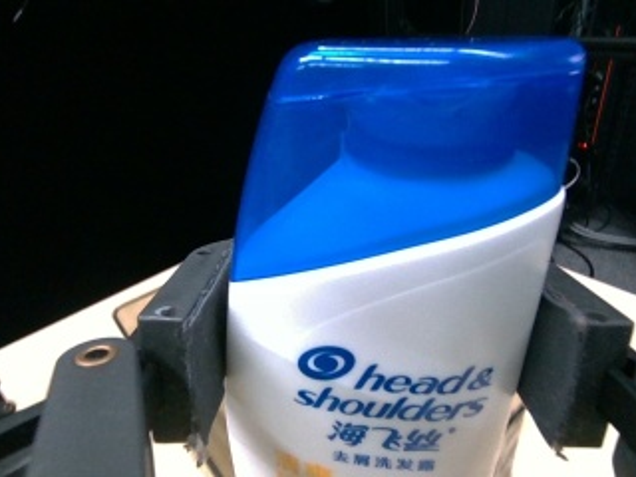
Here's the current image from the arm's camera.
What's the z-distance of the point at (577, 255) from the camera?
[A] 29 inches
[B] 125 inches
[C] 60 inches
C
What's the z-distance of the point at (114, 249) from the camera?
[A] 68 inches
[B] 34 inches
B
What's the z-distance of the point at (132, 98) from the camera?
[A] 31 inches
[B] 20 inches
A
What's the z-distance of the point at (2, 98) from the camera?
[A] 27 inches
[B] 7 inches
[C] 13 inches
A
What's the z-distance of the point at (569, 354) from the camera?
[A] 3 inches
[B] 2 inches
A
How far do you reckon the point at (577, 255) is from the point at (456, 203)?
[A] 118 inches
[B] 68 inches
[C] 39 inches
B
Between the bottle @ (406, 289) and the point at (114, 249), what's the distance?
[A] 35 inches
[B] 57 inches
A
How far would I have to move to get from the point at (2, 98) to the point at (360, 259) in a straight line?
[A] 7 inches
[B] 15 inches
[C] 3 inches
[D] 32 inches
D
